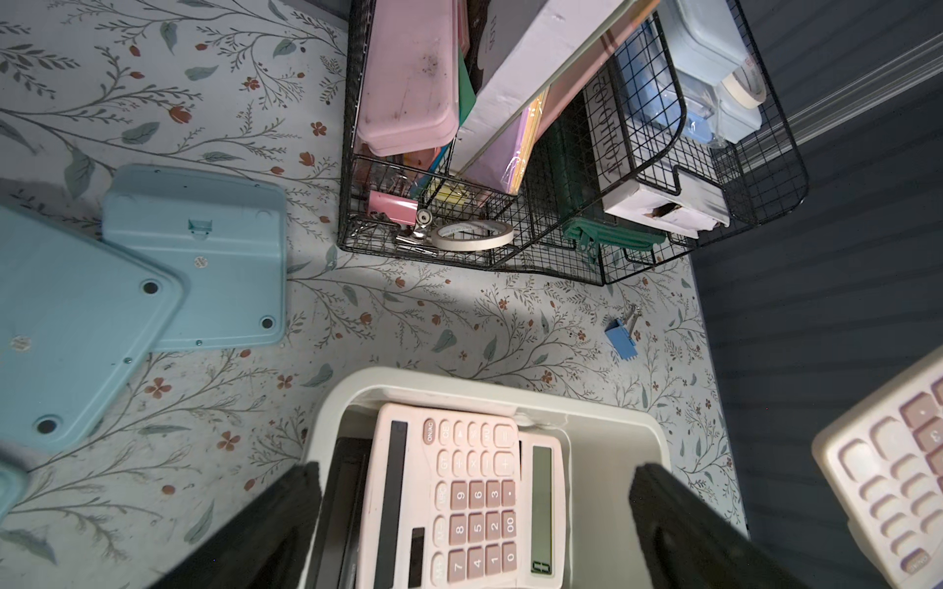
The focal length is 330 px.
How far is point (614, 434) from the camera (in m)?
0.307
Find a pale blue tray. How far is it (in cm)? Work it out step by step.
Position in the image: (201, 224)
Edges: (194, 170), (194, 349)
Apparent span = 349 − 170 = 179 px
Actual span ≈ 14.5 cm
Distance from the camera = focal length × actual span ÷ apparent span = 330 × 14.5 ÷ 179 = 26.7 cm
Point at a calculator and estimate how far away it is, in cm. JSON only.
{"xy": [463, 522], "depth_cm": 25.7}
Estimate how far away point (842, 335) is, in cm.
53.4
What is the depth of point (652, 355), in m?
0.543
